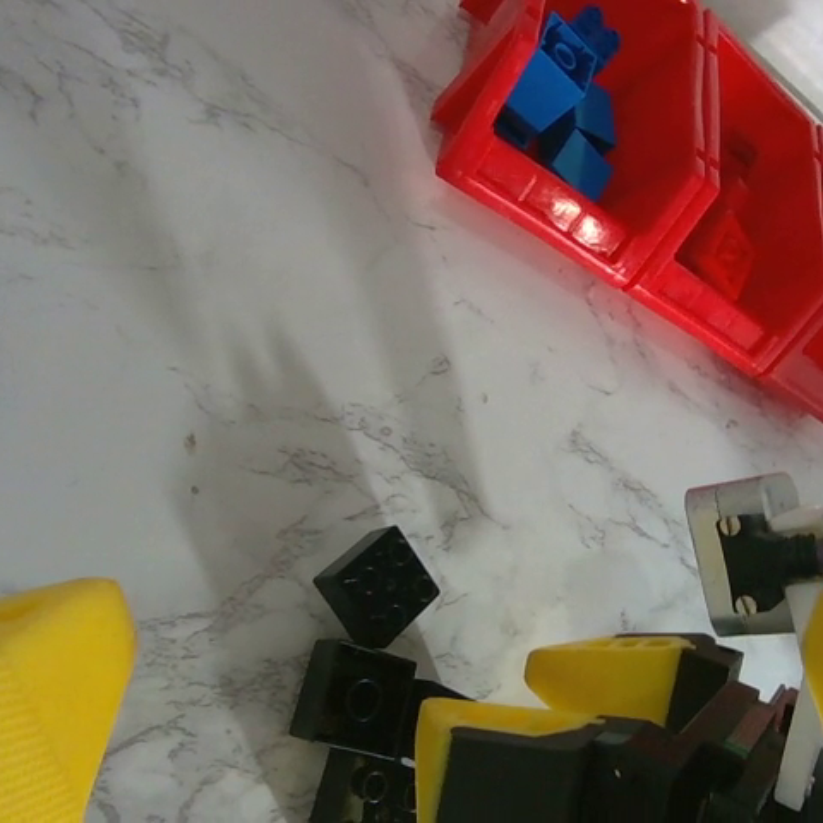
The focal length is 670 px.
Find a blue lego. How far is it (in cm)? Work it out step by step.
Pixel: (556, 78)
Edge pixels: (529, 130), (576, 35)
Apparent size = sqrt((576 - 529)**2 + (130 - 35)**2) = 106 px
Physical size ~ 4.8 cm
Distance from the camera = focal length * physical size / apparent size = 670 * 4.8 / 106 = 30.3 cm
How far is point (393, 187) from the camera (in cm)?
31.8
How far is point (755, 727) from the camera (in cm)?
17.6
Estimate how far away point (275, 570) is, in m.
0.237
